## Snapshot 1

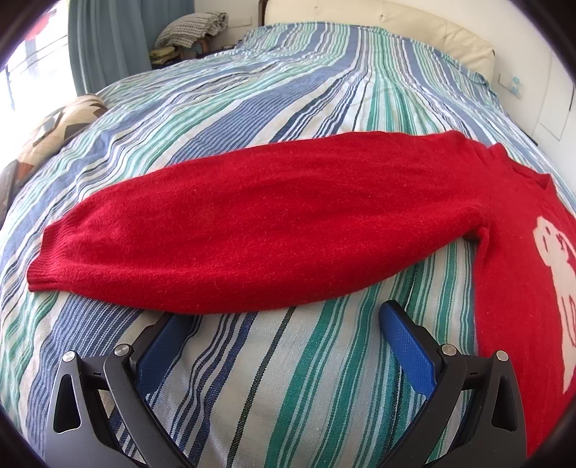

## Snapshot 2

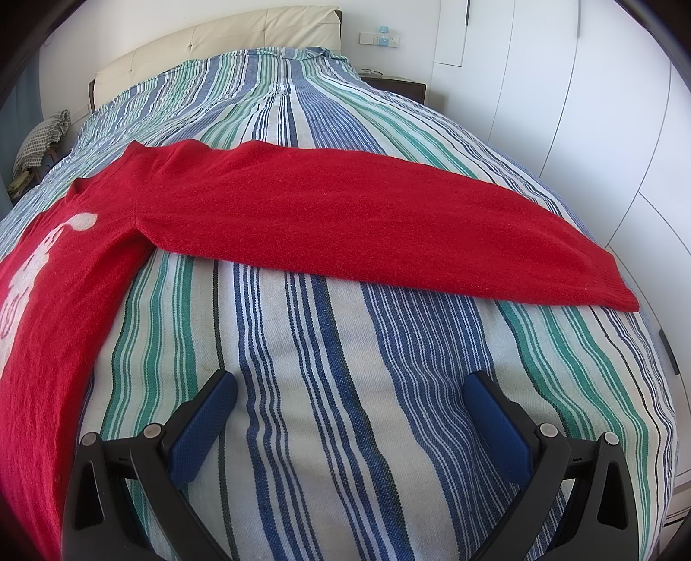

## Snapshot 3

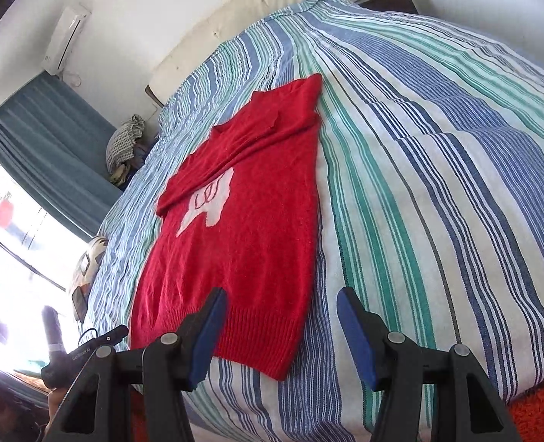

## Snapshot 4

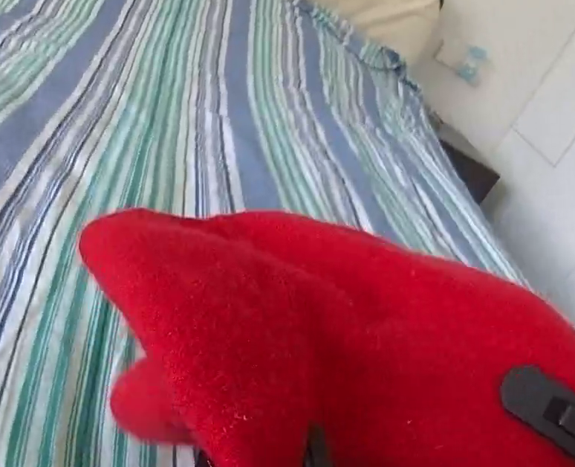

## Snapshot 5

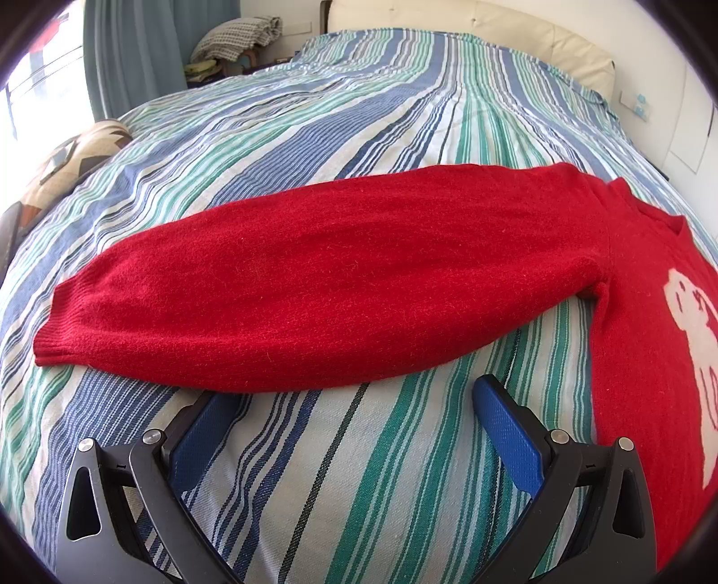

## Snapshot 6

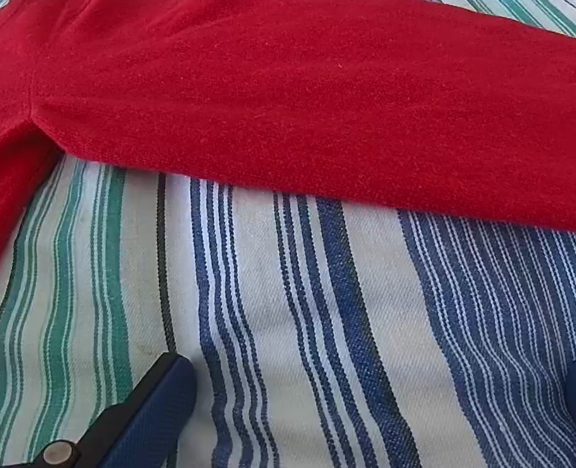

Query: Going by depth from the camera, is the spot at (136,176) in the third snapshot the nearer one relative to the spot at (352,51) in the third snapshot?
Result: no
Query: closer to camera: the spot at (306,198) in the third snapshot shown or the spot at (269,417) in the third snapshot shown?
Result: the spot at (269,417) in the third snapshot shown
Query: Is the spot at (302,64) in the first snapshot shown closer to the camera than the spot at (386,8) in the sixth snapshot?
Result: no
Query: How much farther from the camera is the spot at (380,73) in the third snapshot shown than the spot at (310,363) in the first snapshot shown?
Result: 18 cm
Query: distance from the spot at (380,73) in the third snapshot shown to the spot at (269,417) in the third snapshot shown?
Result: approx. 41 cm
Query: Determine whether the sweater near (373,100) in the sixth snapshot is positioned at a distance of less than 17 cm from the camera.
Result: yes
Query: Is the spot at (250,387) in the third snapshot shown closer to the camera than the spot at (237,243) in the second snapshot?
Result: no
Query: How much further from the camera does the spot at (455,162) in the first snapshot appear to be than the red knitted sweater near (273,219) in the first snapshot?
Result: approx. 4 cm
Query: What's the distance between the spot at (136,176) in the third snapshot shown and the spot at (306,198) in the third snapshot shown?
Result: approx. 155 cm
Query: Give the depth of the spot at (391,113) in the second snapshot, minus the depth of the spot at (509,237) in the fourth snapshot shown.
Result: -151 cm
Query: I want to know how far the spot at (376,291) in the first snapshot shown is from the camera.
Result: approx. 9 cm
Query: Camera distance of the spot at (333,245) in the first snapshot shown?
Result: approx. 9 cm
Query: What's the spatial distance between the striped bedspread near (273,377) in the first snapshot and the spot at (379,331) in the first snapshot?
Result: approx. 5 cm
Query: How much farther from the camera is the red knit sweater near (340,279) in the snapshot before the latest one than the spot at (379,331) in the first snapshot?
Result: 2 cm
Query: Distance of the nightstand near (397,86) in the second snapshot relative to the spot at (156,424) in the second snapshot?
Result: approx. 159 cm
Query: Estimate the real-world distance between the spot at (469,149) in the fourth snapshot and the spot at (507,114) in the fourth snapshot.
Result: approx. 39 cm
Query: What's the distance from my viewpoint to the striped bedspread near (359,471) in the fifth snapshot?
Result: approx. 7 cm
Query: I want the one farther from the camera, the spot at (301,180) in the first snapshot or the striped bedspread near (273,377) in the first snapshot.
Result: the spot at (301,180) in the first snapshot
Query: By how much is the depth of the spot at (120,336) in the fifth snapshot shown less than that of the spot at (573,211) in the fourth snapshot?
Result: 142 cm
